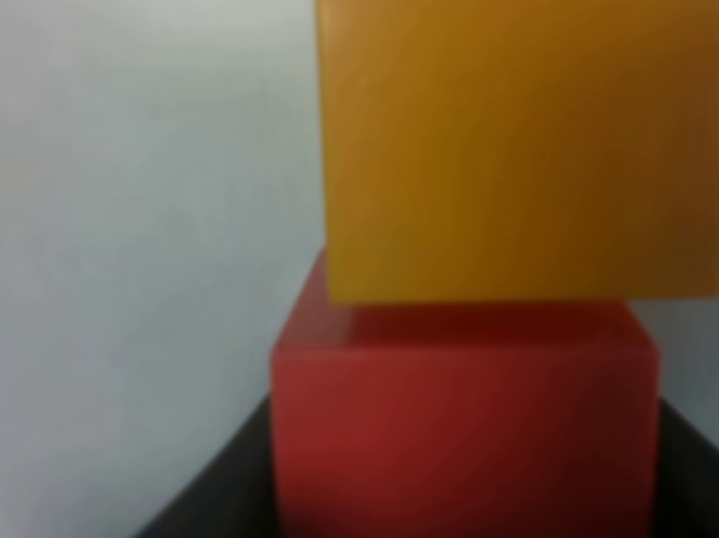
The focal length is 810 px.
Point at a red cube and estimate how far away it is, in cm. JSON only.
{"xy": [464, 424], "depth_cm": 9.0}
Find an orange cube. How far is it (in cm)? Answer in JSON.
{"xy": [525, 93], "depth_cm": 7.7}
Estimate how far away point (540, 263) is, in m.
0.081
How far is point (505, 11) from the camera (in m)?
0.076
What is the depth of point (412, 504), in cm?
9.2
